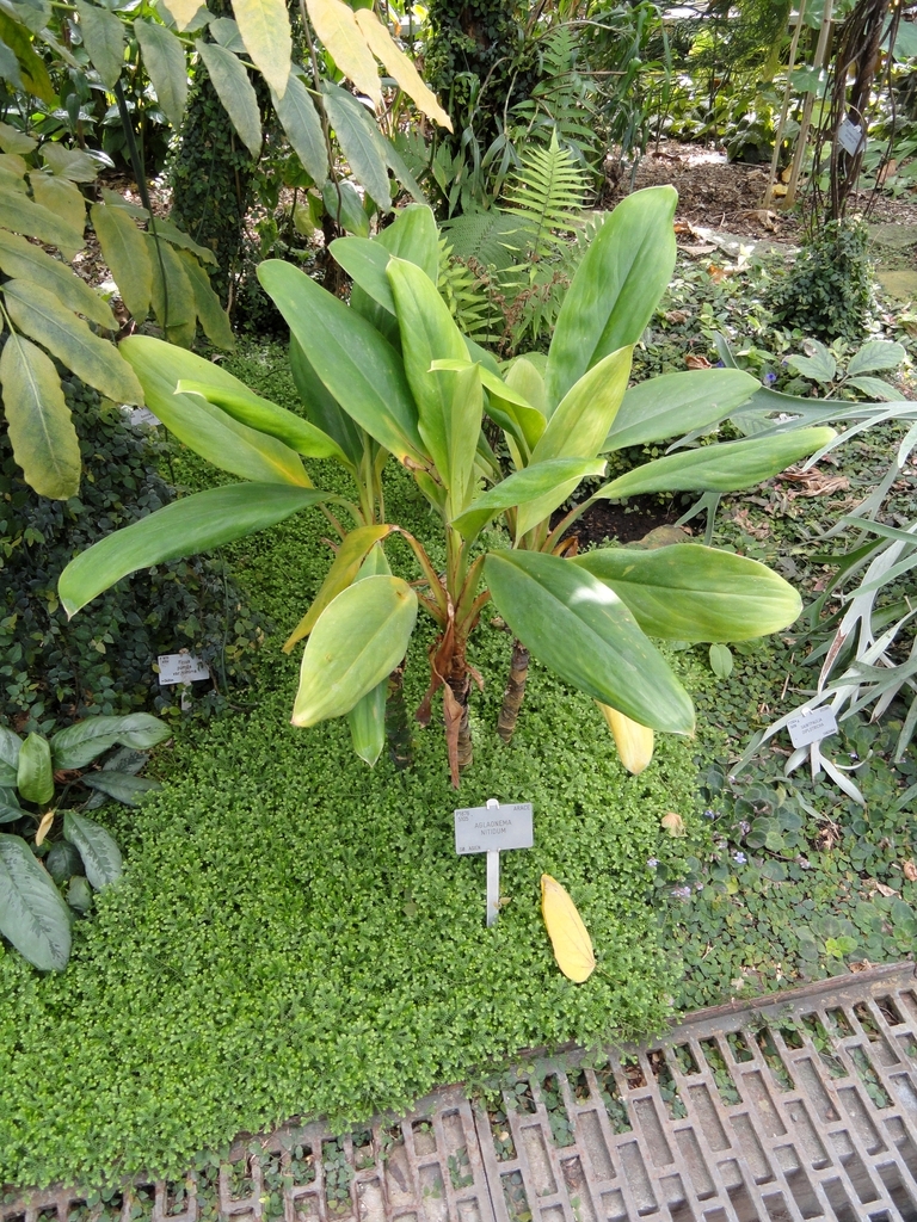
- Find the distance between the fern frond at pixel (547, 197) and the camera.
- Close to 189.0 centimeters.
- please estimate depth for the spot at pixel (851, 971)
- 132.5 centimeters, roughly.
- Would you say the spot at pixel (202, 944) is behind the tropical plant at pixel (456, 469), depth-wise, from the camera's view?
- yes
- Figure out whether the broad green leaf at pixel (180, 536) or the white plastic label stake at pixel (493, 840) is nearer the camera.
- I'd say the broad green leaf.
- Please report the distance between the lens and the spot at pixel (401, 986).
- 123.9 centimeters from the camera.
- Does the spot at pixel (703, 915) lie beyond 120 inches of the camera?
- no
